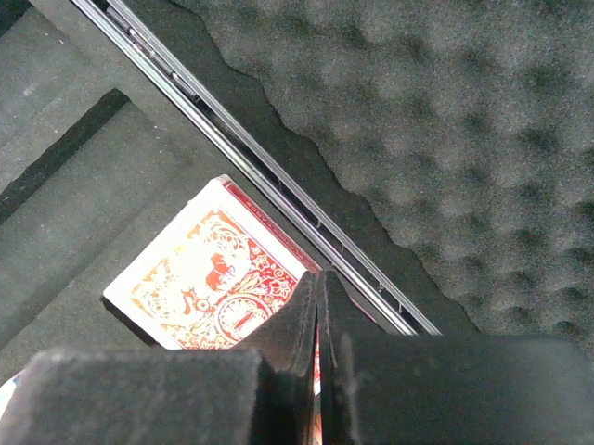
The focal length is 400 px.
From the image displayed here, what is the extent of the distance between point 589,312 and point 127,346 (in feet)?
0.608

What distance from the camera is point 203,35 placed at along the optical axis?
157mm

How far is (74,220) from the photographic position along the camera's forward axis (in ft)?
0.598

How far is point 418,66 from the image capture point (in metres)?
0.129

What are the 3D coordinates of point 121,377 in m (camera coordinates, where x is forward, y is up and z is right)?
(0.033, -0.012, -0.014)

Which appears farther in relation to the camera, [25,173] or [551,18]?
[25,173]

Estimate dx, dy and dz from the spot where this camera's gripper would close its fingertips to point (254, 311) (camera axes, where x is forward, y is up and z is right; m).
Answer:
(0.007, -0.014, -0.024)

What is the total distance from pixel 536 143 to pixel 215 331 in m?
0.133

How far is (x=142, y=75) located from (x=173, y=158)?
1.47 inches

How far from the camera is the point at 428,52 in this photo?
125 mm

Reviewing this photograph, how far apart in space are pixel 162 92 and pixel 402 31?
9.0 centimetres

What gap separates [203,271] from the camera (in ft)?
0.504

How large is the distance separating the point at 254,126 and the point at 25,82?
0.100 metres

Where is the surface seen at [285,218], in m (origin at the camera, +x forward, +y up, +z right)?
(0.166, 0.002, -0.004)

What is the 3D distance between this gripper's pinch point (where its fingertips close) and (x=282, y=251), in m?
0.017

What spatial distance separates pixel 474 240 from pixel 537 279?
29 mm

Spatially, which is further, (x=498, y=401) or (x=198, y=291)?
(x=198, y=291)

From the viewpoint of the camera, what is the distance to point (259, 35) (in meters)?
0.148

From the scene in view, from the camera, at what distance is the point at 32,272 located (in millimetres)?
184

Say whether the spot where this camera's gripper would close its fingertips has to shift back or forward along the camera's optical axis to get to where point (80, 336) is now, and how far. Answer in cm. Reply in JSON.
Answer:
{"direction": "forward", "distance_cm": 1.8}

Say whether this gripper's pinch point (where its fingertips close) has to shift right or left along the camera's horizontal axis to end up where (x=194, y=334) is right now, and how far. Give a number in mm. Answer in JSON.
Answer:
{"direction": "left", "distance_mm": 48}

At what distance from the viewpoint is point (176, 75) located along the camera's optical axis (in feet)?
0.506

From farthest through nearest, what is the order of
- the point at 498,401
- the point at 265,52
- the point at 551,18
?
the point at 265,52
the point at 551,18
the point at 498,401

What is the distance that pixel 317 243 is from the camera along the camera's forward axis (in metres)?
0.166

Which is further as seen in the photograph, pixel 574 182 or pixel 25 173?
pixel 25 173

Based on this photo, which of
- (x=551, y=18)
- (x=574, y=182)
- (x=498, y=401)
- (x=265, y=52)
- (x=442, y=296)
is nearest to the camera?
(x=498, y=401)

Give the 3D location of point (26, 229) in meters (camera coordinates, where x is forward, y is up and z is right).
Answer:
(0.182, -0.003, -0.117)
